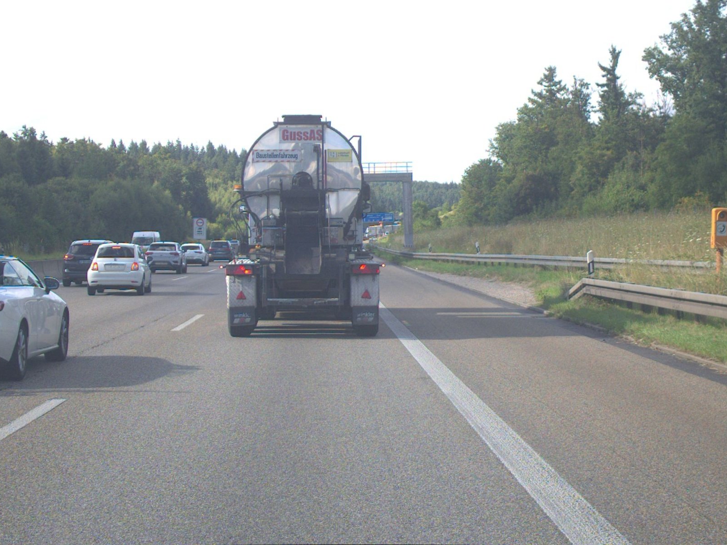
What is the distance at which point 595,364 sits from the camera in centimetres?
1916

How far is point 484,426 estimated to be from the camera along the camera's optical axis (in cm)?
1292

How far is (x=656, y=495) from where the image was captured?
31.1ft

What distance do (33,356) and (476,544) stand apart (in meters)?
10.2

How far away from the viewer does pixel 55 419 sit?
44.0ft

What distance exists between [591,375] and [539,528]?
31.6 feet

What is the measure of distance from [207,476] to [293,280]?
46.8 ft

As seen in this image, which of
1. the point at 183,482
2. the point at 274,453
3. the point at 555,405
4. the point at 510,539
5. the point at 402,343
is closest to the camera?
the point at 510,539

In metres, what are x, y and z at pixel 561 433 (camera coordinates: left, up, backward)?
(-1.59, -1.28, -12.54)

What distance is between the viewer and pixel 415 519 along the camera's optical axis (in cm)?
868

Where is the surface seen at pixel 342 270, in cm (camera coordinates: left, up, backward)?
(32, 2, -2437)

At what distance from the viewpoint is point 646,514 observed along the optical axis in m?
8.85

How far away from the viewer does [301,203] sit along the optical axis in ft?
82.0

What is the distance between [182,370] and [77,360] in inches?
87.2

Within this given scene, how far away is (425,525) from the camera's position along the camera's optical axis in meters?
8.39

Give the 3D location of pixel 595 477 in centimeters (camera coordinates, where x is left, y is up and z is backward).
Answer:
(-152, -133, -1022)

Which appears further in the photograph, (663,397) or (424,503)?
(663,397)

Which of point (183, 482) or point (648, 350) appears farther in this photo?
point (648, 350)

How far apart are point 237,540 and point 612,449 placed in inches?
167

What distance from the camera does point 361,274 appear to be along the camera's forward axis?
1112 inches

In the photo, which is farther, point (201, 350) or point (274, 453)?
point (201, 350)

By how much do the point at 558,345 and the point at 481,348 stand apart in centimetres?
128

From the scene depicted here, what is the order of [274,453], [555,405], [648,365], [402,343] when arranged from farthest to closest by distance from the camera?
[402,343] → [648,365] → [555,405] → [274,453]
